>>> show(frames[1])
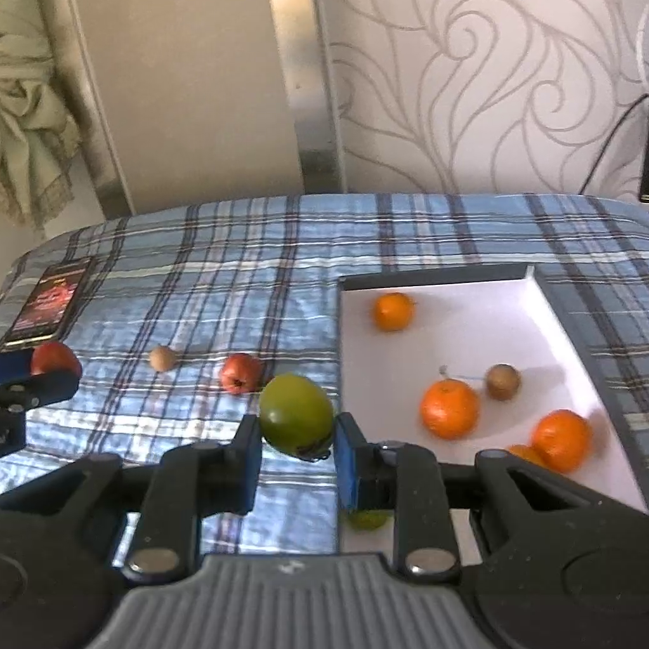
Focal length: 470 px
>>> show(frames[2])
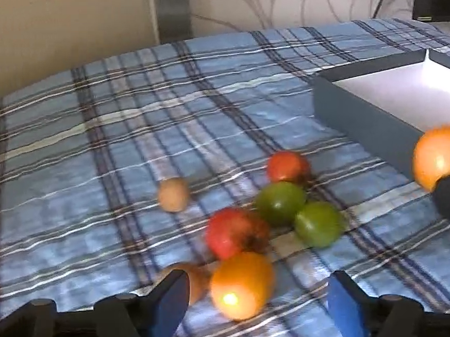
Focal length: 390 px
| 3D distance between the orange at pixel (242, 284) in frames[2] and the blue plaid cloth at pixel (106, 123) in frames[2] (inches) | 10.0 |
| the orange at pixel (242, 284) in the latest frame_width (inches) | 1.4 |
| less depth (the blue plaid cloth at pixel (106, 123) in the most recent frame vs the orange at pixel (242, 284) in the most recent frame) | orange |
